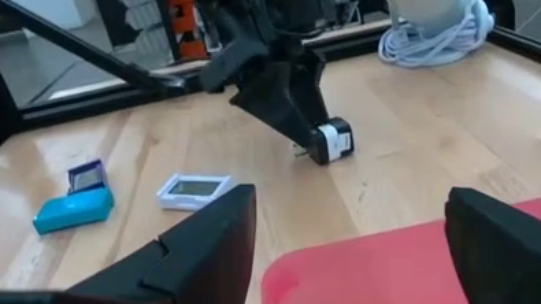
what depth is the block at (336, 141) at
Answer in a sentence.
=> Looking through the camera, the block at (336, 141) is about 410 millimeters away.
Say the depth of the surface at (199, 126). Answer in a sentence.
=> The distance from the camera to the surface at (199, 126) is 564 millimeters.
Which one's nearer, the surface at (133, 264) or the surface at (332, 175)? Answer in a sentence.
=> Looking at the surface at (133, 264) and the surface at (332, 175), the camera sits closer to the surface at (133, 264).
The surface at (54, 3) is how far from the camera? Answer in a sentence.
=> Seen from the camera, the surface at (54, 3) lies at a depth of 4786 millimeters.
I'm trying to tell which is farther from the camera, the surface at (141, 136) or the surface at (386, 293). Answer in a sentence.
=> Comparing the surface at (386, 293) and the surface at (141, 136), the more distant object is the surface at (141, 136).
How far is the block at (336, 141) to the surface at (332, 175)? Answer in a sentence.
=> Between the block at (336, 141) and the surface at (332, 175), the distance is 34 millimeters.
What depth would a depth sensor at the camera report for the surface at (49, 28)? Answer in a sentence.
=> The camera is separated from the surface at (49, 28) by 625 millimeters.
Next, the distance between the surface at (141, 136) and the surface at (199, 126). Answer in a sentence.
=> The surface at (141, 136) and the surface at (199, 126) are 74 millimeters apart.
